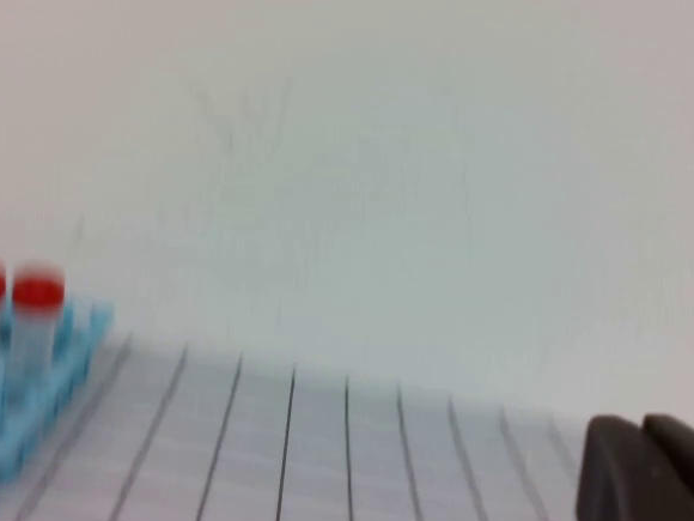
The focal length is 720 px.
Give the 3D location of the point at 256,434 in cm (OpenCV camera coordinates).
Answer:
(-6.9, 13.3, 55.2)

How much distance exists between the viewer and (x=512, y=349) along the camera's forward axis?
652mm

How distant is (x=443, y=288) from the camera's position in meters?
0.637

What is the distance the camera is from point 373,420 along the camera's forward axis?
0.606 meters

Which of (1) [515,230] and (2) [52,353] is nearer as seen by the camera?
(2) [52,353]

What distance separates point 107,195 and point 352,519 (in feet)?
1.091

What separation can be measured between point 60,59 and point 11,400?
0.274 metres

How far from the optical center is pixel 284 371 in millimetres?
651

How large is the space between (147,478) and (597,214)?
1.344 feet

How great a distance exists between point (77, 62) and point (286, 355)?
0.987 ft

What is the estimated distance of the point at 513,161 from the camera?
23.63 inches

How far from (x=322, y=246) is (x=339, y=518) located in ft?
0.765

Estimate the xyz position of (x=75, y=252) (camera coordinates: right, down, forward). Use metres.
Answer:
(-0.235, -0.007, 0.628)

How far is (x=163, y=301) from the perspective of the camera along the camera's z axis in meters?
0.642

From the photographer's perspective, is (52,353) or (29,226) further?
(29,226)

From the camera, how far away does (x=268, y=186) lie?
1.999ft

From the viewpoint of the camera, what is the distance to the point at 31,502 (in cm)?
43.6

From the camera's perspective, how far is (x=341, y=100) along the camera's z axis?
583mm

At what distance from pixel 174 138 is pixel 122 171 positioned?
0.053 meters

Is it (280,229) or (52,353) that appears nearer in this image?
(52,353)

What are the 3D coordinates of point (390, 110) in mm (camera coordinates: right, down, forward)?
(35, -122, 588)
